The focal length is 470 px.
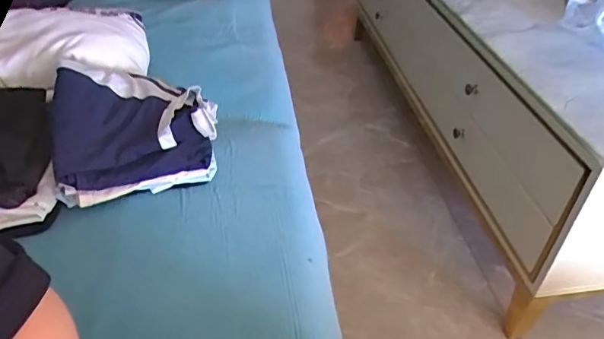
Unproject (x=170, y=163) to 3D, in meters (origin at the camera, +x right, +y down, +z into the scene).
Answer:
(-0.175, -0.009, 0.633)

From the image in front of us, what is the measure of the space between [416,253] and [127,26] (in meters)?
0.807

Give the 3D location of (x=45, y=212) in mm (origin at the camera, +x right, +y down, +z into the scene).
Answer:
(-324, 54, 598)

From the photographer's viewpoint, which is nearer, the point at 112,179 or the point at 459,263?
the point at 112,179

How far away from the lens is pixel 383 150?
1432 millimetres

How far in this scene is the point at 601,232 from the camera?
765 millimetres

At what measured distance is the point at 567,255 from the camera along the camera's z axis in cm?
78.4

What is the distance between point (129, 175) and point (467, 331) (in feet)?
2.416

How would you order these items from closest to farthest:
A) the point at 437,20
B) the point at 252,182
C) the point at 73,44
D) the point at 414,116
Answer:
the point at 252,182
the point at 73,44
the point at 437,20
the point at 414,116

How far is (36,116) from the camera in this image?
2.334 ft

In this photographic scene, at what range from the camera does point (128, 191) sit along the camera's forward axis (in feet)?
2.077

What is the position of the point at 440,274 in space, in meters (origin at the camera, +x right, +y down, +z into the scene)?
(0.310, 0.237, 1.064)

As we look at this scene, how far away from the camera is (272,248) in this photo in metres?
0.629

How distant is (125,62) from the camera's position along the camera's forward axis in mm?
855

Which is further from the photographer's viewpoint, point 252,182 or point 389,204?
point 389,204

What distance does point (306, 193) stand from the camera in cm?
75.9

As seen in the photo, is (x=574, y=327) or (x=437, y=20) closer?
(x=574, y=327)

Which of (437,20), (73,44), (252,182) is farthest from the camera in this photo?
(437,20)

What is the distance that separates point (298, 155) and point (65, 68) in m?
0.399

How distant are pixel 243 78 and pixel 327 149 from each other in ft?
1.336

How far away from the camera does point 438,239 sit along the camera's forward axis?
1153 mm

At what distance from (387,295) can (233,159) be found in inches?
19.61

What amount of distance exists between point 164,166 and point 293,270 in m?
0.219
